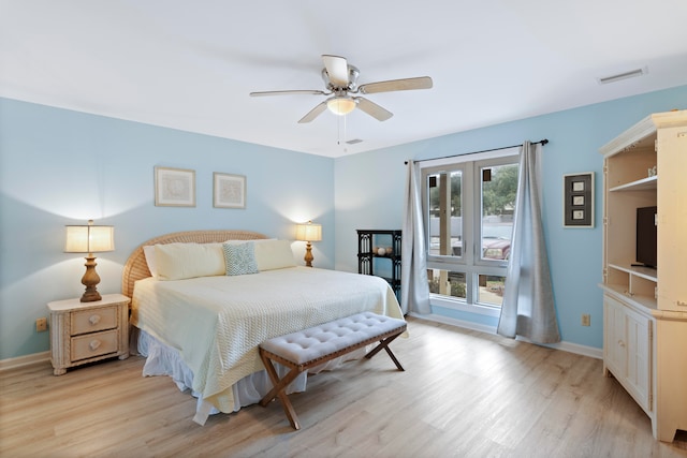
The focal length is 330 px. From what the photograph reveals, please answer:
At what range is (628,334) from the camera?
2340mm

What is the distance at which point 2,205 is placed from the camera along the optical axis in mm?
2893

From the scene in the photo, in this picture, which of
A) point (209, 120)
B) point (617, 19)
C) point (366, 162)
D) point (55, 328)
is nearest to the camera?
point (617, 19)

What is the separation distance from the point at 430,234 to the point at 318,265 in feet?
6.13

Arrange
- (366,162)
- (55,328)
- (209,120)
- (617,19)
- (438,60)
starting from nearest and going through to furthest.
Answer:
1. (617,19)
2. (438,60)
3. (55,328)
4. (209,120)
5. (366,162)

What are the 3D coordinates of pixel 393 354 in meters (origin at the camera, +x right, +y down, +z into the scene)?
(0.46, 1.16, 3.09)

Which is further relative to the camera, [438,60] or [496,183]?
[496,183]

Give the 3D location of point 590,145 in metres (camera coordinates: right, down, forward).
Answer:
(2.34, -0.79, 3.15)

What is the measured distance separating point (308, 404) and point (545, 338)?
2.45 metres

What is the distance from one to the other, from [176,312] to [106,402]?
74 cm

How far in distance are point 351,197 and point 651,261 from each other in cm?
367

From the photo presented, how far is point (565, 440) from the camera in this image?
195 cm

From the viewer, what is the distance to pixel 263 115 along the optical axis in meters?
3.42

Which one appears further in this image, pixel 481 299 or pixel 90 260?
pixel 481 299

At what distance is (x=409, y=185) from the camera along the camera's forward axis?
4418 millimetres

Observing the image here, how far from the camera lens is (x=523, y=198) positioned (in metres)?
3.47

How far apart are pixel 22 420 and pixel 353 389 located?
7.18 feet

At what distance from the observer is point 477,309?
156 inches

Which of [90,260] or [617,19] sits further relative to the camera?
[90,260]

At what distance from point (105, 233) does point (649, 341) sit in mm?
4275

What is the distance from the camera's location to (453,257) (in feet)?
13.9

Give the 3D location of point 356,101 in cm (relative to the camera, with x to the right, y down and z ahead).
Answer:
(10, -94, 246)

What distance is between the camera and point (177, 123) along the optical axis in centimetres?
370
